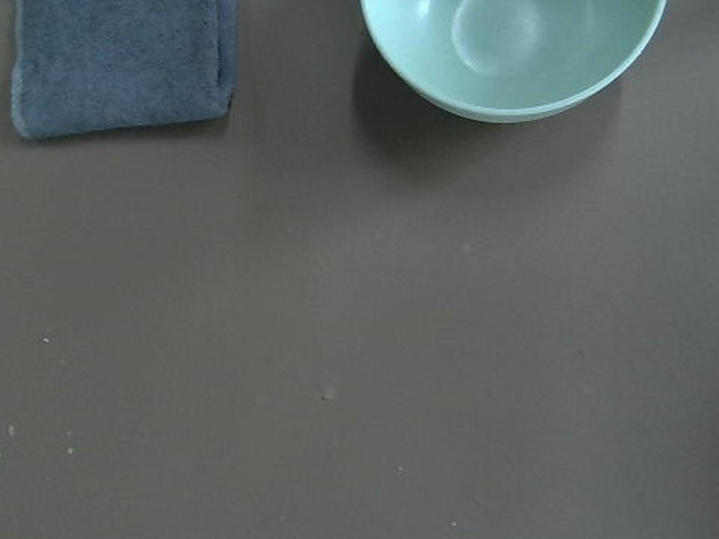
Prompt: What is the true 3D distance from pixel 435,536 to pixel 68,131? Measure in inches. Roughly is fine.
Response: Roughly 11 in in a straight line.

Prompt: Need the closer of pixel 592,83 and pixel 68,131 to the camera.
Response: Pixel 592,83 is closer to the camera.

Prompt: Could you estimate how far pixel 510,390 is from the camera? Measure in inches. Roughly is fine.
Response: I'd say 13 in.

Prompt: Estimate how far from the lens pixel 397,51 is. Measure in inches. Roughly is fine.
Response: Pixel 397,51 sits about 13 in away.

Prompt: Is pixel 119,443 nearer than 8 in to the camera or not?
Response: no

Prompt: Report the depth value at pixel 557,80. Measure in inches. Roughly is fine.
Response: Its depth is about 13 in.

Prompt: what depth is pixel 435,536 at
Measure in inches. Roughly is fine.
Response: Looks like 13 in.

